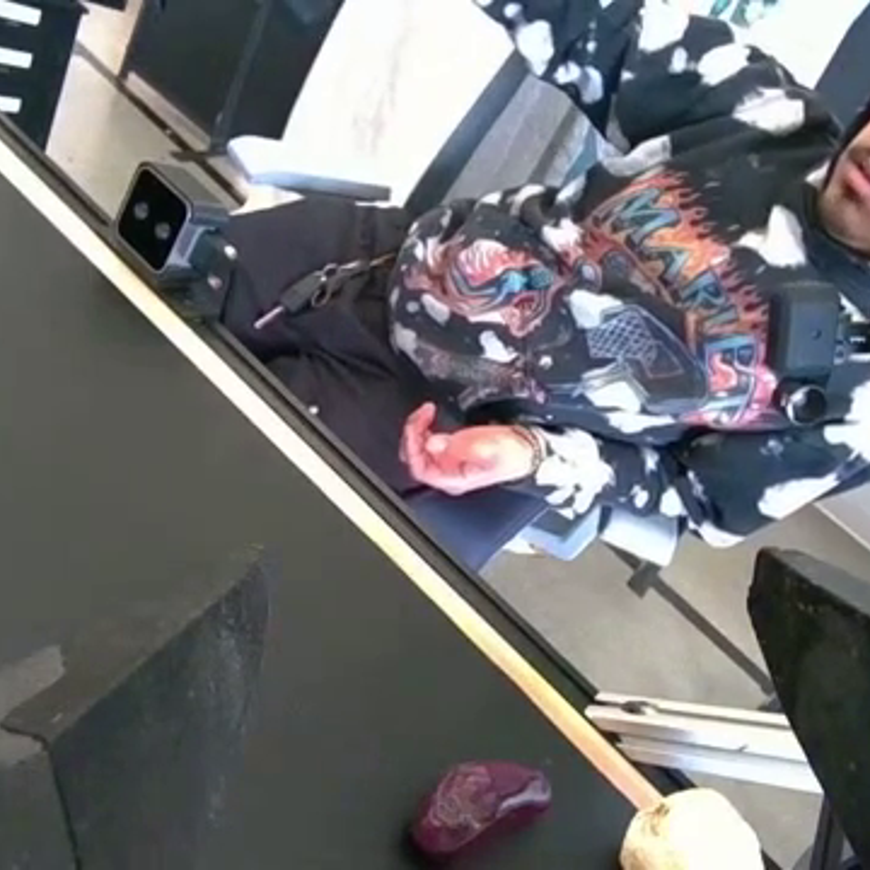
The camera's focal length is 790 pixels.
- What is the current distance between the fingertips and the garlic bulb? Tell me briefly.
- 19.9 centimeters, roughly.
- distance from camera to the purple eggplant? Answer in a sentence.
- It's roughly 25.2 centimeters from the lens.
- vertical offset of the purple eggplant from the tool axis in the tool frame? Answer in a sentence.
- I'd say 13.9 centimeters down.
